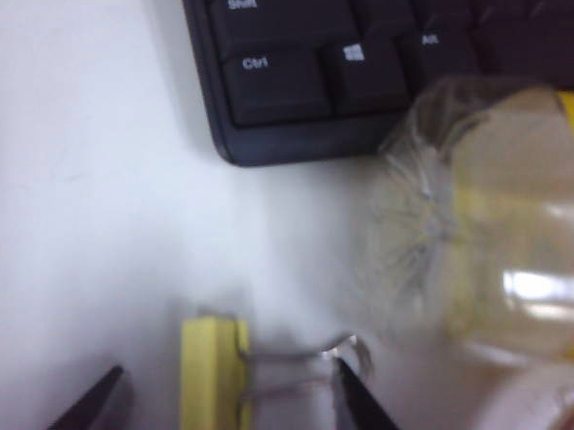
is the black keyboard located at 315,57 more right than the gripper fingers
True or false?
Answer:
true
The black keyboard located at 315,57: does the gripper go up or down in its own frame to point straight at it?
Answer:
up
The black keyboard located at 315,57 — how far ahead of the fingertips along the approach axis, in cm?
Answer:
6.2
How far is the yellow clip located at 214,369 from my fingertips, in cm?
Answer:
0.6
